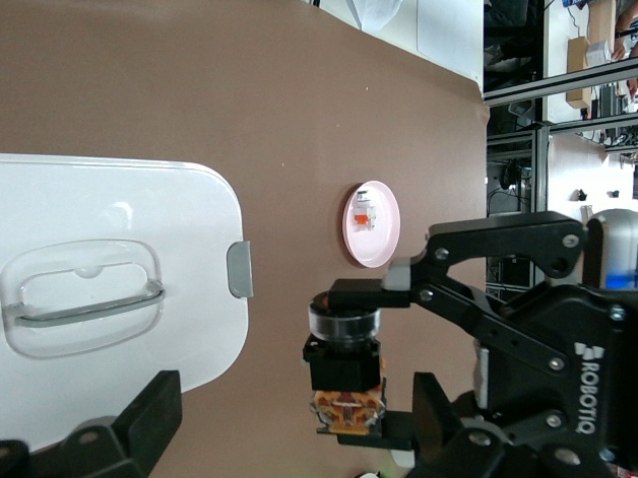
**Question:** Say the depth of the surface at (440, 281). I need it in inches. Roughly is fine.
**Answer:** 7

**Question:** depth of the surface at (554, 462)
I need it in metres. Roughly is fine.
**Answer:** 0.09

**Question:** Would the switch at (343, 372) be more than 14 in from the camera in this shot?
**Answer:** No.

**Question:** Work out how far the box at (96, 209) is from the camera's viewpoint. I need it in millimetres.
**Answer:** 340

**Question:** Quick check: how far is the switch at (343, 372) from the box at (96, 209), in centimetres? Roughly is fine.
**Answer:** 28

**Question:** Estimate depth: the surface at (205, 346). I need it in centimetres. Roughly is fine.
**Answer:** 42

